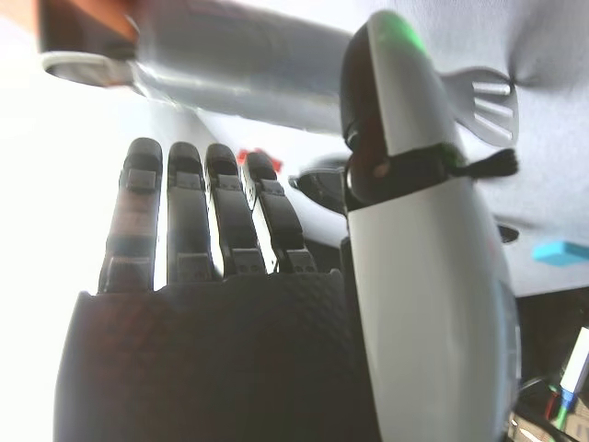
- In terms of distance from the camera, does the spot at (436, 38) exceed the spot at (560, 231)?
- no
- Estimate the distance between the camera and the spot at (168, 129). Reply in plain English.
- Its depth is about 400 mm.
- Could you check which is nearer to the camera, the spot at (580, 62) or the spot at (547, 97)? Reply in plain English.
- Going with the spot at (580, 62).
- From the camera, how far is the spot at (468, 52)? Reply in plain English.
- The depth is 164 mm.
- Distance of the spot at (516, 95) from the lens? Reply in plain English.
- Maybe 176 mm.
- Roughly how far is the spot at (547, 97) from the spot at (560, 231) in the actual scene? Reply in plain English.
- My estimate is 217 mm.
